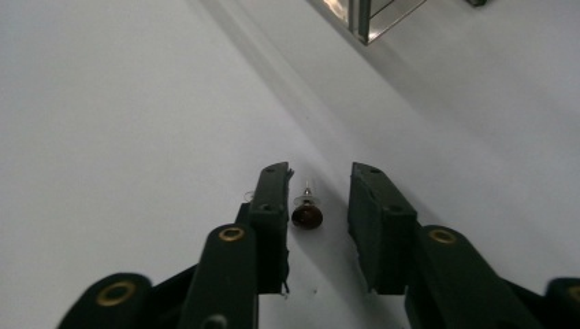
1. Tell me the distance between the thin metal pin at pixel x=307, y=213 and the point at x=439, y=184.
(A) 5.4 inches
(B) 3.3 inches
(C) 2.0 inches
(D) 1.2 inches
(C)
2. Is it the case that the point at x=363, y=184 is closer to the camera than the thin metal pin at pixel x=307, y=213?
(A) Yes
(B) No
(A)
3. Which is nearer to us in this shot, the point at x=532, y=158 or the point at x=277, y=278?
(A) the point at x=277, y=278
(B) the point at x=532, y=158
(A)
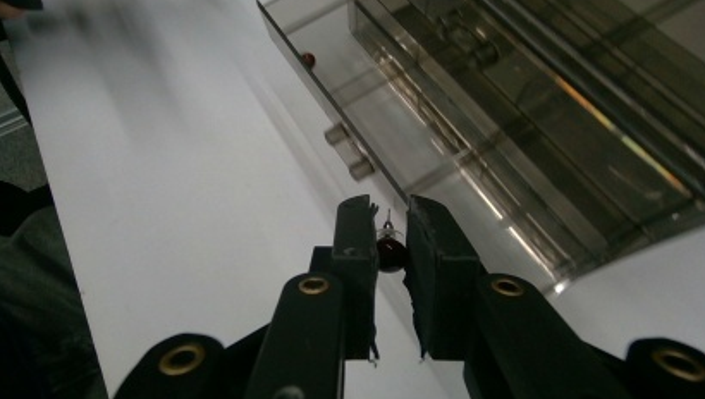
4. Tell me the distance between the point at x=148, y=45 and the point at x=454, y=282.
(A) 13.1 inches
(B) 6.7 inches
(A)
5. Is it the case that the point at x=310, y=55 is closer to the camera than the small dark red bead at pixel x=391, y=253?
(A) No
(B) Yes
(A)
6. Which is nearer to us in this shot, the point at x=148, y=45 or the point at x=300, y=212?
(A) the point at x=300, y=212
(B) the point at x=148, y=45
(A)
